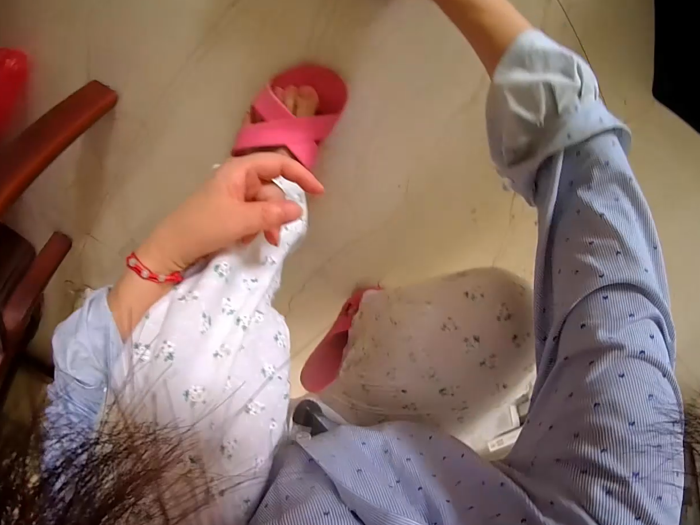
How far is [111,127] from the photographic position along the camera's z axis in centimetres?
39.6

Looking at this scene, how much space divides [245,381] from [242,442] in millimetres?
47

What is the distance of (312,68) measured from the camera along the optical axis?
355mm

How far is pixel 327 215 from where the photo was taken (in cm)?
54.6

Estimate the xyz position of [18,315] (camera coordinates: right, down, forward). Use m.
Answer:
(-0.534, 0.080, 0.381)

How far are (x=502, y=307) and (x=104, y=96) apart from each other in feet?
1.609

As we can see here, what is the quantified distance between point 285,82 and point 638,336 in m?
0.402

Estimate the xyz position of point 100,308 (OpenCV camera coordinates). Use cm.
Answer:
(-20.1, 3.6, 23.4)

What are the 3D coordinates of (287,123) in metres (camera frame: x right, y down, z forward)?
(-0.069, -0.157, 0.375)

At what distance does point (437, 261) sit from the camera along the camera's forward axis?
61.1cm

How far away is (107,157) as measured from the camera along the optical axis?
1.446ft

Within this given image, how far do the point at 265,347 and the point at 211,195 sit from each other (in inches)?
4.91

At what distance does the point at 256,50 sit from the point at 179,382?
0.356m

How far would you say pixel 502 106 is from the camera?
211 mm

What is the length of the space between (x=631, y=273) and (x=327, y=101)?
0.344 m

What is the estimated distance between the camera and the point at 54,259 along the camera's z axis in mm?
488

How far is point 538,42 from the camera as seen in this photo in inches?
7.59

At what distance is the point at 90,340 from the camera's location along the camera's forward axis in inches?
8.55
